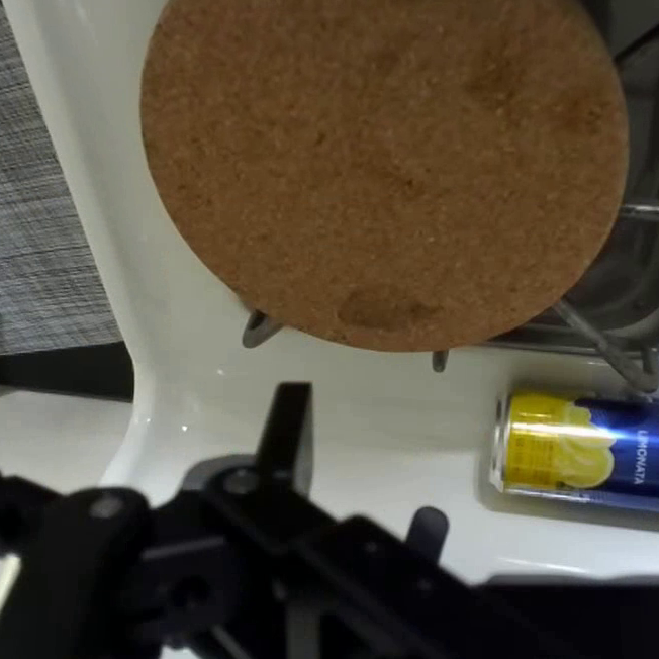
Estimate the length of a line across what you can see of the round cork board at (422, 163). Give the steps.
Real size ≈ 18.3 cm
Opposite edges: (148, 163), (627, 163)
Size in pixels = 627 - 148 = 479 px
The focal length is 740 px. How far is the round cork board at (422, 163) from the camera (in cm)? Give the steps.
Distance = focal length × real size / size in pixels = 740 × 18.3 / 479 = 28.3 cm
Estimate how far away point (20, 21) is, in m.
0.30
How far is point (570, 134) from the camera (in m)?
0.26
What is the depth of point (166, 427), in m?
0.45
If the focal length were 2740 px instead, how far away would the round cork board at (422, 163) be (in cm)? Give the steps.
Distance = focal length × real size / size in pixels = 2740 × 18.3 / 479 = 104.7 cm
